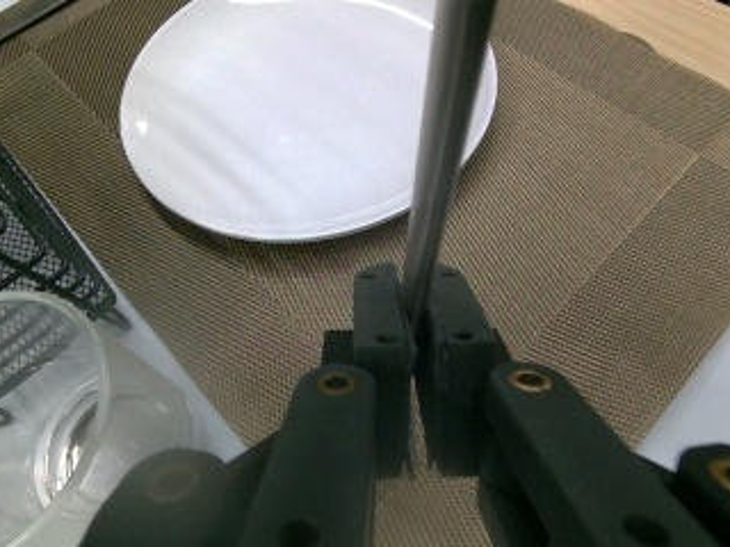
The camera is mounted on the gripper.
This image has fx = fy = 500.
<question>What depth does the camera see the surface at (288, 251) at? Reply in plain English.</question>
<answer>Along the camera's viewing axis, the surface at (288, 251) is 240 millimetres out.</answer>
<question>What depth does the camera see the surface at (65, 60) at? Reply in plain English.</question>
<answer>Along the camera's viewing axis, the surface at (65, 60) is 314 millimetres out.</answer>
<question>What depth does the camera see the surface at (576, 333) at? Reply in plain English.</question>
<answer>Along the camera's viewing axis, the surface at (576, 333) is 212 millimetres out.</answer>
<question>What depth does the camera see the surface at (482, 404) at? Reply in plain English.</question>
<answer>Along the camera's viewing axis, the surface at (482, 404) is 79 millimetres out.</answer>
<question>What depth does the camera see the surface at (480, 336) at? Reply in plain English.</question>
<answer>Along the camera's viewing axis, the surface at (480, 336) is 81 millimetres out.</answer>
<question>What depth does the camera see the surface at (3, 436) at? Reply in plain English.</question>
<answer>Along the camera's viewing axis, the surface at (3, 436) is 210 millimetres out.</answer>
